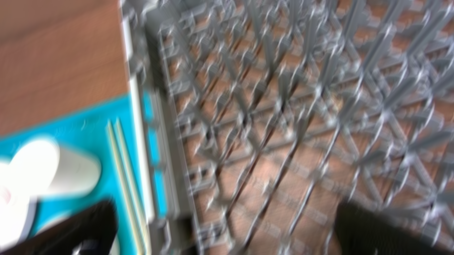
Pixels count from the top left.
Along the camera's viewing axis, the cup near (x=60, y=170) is 27.6 cm out.
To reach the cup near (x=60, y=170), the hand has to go left.
